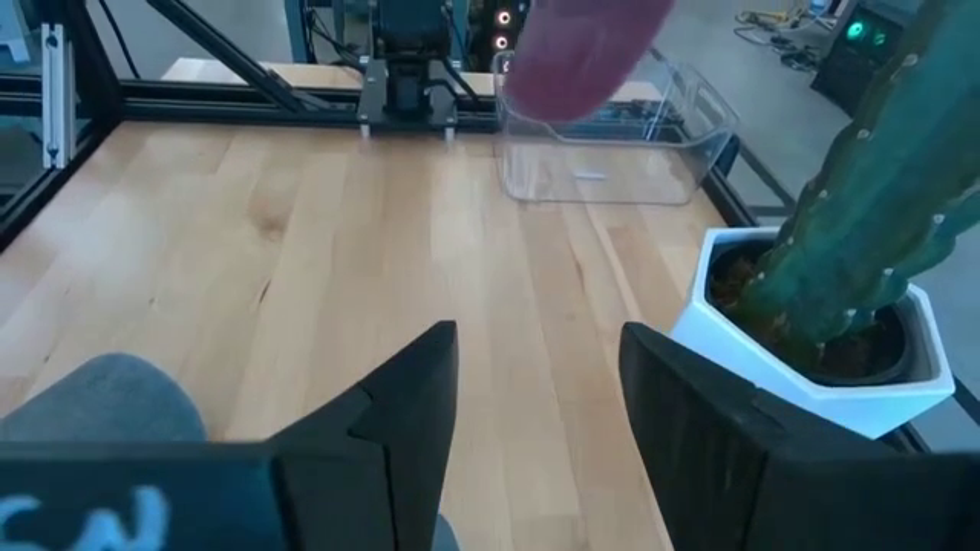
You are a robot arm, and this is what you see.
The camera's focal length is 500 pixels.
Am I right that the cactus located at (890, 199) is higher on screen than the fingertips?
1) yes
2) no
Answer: 1)
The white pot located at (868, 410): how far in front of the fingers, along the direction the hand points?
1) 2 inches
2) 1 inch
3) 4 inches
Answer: 3)
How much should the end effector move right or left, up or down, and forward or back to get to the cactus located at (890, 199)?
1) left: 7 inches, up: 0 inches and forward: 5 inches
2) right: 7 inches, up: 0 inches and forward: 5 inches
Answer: 2)
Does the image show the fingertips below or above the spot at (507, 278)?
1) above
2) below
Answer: 2)
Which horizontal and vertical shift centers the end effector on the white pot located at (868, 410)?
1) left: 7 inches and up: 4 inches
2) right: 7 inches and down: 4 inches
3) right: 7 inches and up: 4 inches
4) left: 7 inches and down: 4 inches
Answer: 2)
